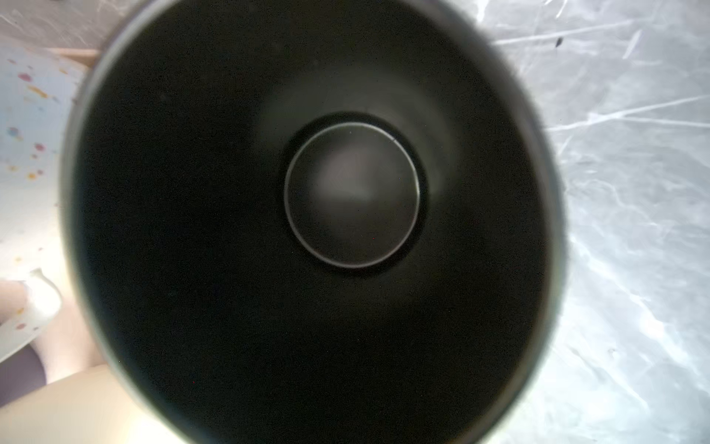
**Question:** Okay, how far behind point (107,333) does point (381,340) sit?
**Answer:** 1.2 inches

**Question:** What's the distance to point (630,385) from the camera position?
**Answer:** 5.3 inches

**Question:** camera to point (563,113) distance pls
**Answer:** 4.6 inches

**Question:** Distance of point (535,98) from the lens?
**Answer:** 4.6 inches

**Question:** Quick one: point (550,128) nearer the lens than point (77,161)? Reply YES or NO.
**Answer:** NO

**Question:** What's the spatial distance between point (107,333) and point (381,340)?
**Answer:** 2.6 inches

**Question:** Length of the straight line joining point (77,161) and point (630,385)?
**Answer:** 9.4 inches

